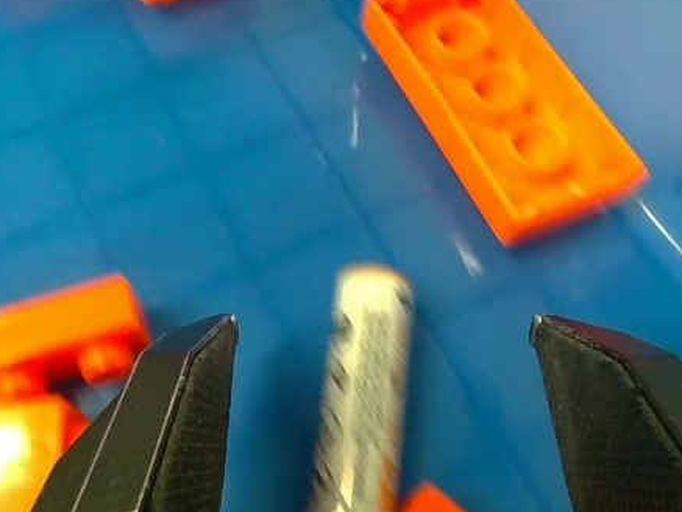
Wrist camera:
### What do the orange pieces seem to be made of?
Plastic

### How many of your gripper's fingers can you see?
Two

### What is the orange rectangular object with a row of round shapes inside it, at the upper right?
A toy building brick

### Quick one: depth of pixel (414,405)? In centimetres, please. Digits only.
11.6

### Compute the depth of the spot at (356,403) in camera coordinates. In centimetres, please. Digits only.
10.6

